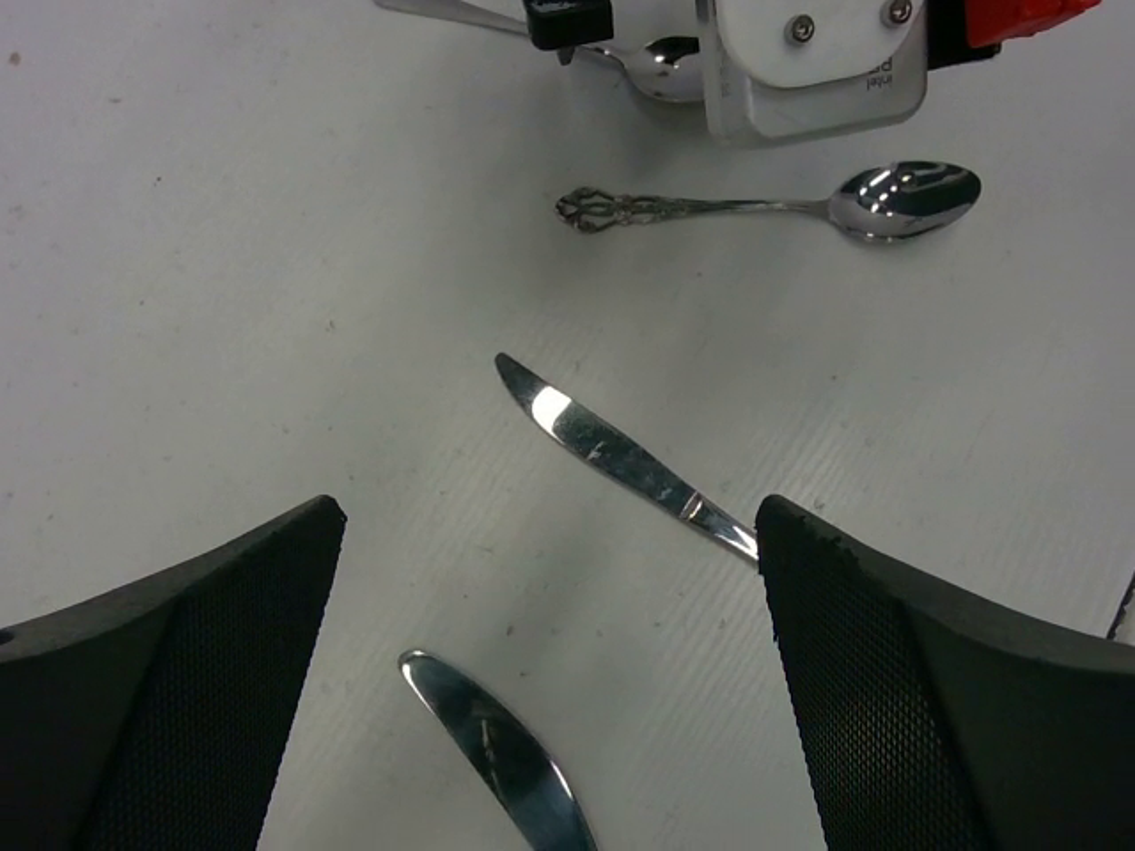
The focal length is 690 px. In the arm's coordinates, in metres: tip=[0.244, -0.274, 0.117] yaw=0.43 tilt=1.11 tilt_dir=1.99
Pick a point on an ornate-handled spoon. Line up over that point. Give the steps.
Ornate-handled spoon: pixel (781, 201)
Spot straight below the gripper: (548, 577)
Error right in the image ≈ 0.094 m
Error up in the image ≈ 0.150 m
Image right, in the arm's axes = (cos(yaw), sin(yaw)) = (cos(0.43), sin(0.43)) = (0.909, 0.417)
Image up, in the arm's axes = (-sin(yaw), cos(yaw)) = (-0.417, 0.909)
Move = error right · image right + error up · image up = 0.094 · (0.909, 0.417) + 0.150 · (-0.417, 0.909) = (0.023, 0.176) m
Target = tip + move = (0.244, -0.274) + (0.023, 0.176) = (0.267, -0.098) m
Distance to move = √(0.023² + 0.176²) = 0.177 m
Lined up before moving (within 0.02 m)? 0.177 ≥ 0.02, so no
